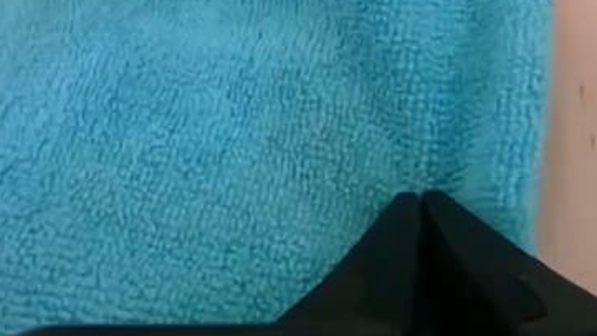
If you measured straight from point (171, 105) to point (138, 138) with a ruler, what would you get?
The real-world distance between point (171, 105) and point (138, 138) is approximately 1.0 cm.
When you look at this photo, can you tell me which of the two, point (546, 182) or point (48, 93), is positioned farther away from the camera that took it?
When point (546, 182) and point (48, 93) are compared by camera distance, the farther is point (48, 93).
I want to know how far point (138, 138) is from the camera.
The distance from the camera to point (138, 138) is 12.2 cm.
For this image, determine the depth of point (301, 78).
The distance from the camera to point (301, 78) is 12.2 cm.
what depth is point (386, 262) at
Point (386, 262) sits 7.4 cm from the camera.
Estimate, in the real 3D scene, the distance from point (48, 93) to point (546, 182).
The straight-line distance between point (48, 93) and point (546, 182) is 11.1 cm.
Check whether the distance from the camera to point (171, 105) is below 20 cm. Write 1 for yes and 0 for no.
1
